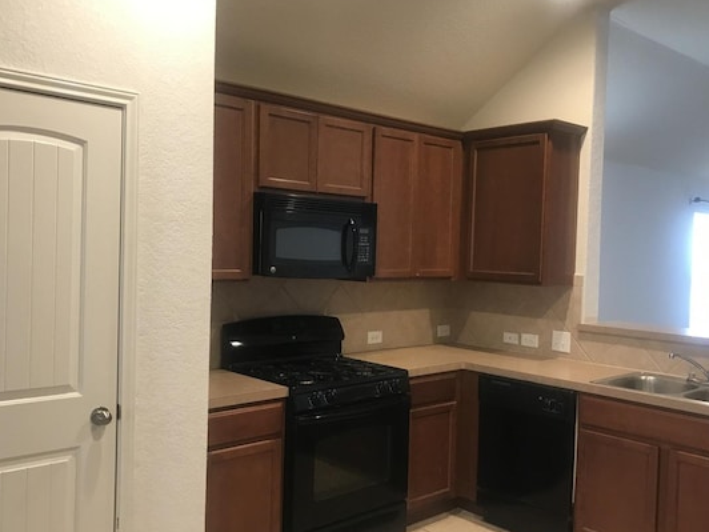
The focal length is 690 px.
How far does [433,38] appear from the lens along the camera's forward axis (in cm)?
389

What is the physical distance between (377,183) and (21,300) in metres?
2.18

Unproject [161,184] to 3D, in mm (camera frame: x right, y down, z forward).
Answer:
(-679, -286, 2477)

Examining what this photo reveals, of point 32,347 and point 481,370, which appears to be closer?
point 32,347

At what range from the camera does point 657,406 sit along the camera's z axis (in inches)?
122

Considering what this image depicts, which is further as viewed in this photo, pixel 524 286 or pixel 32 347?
pixel 524 286

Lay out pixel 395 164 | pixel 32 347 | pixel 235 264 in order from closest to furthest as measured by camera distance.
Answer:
1. pixel 32 347
2. pixel 235 264
3. pixel 395 164

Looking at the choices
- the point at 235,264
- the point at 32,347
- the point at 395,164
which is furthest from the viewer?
the point at 395,164

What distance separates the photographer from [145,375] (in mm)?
2465

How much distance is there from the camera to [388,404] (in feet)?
11.4

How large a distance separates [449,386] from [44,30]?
267cm

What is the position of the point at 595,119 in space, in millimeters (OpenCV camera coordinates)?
(1428, -870, 4071)

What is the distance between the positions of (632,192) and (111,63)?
5.02 metres

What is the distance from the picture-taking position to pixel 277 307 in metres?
3.87

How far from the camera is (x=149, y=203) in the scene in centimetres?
245

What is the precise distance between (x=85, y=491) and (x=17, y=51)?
1447mm

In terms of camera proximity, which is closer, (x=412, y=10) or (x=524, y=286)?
(x=412, y=10)

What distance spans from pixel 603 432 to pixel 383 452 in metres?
1.10

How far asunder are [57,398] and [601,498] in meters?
2.51

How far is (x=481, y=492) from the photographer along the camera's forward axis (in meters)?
3.86

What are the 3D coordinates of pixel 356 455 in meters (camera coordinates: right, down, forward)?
(0.01, 0.93, 3.38)

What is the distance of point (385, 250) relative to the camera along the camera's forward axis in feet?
13.2

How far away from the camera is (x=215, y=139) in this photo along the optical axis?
10.7ft
